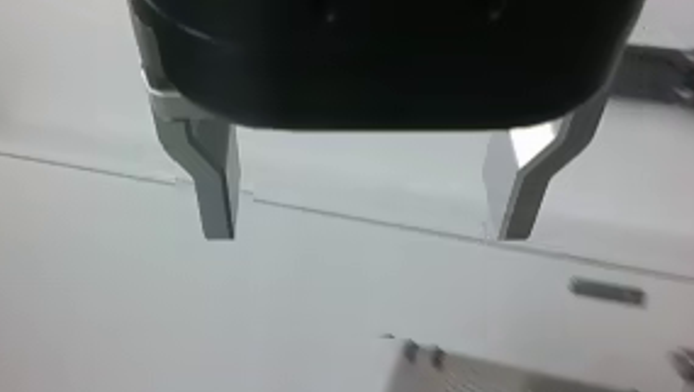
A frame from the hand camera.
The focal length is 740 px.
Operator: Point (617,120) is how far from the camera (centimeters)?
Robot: The camera is 146.2 centimeters from point (617,120).
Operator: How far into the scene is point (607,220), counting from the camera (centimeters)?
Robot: 149.8 centimeters from the camera.
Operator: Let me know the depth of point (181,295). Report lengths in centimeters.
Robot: 141.6 centimeters, roughly.
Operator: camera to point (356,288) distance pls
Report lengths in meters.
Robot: About 1.348 meters from the camera.
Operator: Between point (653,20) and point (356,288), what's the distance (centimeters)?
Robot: Around 74.3 centimeters, point to point.
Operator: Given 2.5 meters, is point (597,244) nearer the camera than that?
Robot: yes
